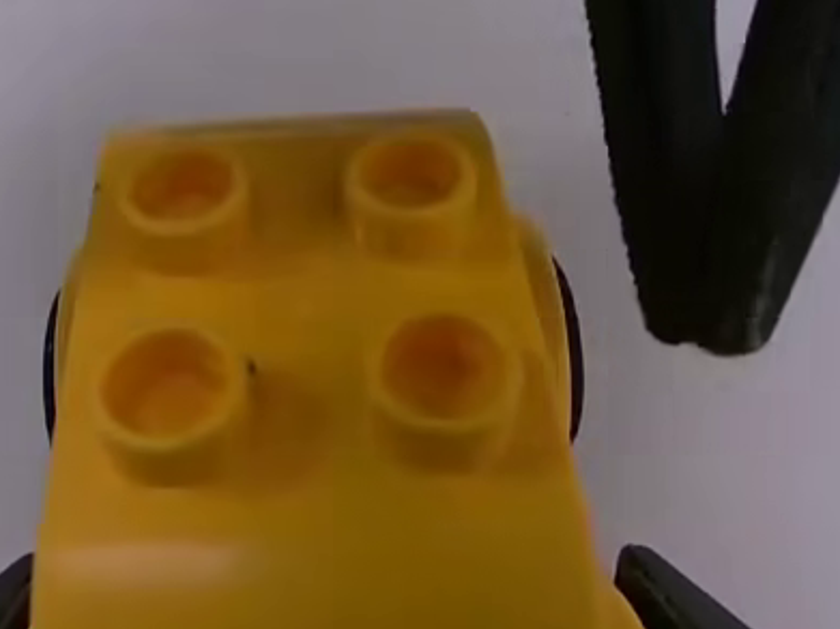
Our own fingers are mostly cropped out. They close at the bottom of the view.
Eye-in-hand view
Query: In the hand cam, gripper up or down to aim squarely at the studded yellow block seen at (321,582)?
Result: up
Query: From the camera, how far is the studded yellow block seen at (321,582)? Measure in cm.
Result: 5.4 cm
